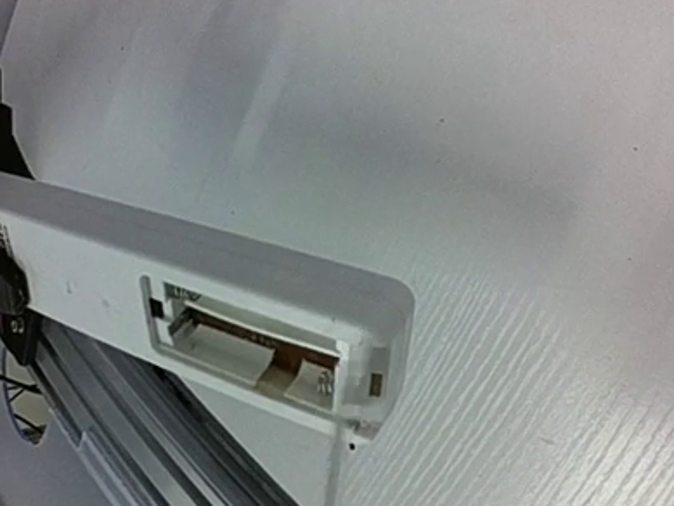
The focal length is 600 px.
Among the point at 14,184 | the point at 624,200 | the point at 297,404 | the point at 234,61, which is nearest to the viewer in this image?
the point at 297,404

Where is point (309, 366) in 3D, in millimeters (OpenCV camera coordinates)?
(-6, 25, 131)

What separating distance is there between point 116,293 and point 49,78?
0.397 m

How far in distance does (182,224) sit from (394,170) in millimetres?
127

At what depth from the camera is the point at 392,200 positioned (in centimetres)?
25.0

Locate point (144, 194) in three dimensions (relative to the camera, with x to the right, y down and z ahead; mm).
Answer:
(-120, -37, 358)

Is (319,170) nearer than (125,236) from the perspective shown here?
No

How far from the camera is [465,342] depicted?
8.98 inches

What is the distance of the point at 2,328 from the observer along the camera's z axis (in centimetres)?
44.5

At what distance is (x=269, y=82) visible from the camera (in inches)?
11.58

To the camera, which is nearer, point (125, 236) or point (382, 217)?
point (125, 236)

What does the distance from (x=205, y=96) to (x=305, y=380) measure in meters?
0.234

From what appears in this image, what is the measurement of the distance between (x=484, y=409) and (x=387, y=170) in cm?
10.6

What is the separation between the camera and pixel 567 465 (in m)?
0.201

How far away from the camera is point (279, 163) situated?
0.288 meters

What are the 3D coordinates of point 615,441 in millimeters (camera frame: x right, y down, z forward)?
(101, 66, 190)

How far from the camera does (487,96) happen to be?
0.224 m

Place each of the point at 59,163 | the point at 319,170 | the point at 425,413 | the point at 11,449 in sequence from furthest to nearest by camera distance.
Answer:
1. the point at 11,449
2. the point at 59,163
3. the point at 319,170
4. the point at 425,413

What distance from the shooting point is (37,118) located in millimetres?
464

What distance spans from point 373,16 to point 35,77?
14.18 inches

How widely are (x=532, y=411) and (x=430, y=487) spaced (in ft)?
0.190

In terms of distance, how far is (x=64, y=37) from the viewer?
43.8 cm

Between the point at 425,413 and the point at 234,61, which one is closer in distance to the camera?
the point at 425,413
